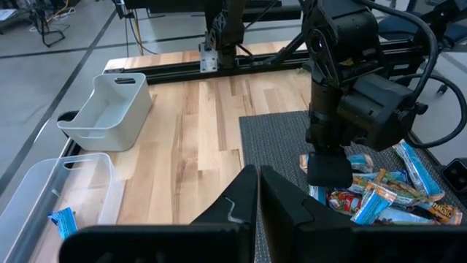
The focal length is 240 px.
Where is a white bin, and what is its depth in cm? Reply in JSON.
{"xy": [115, 101], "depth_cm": 63.8}
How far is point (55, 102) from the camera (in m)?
2.063
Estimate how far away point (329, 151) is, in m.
0.360
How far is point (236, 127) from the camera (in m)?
0.553
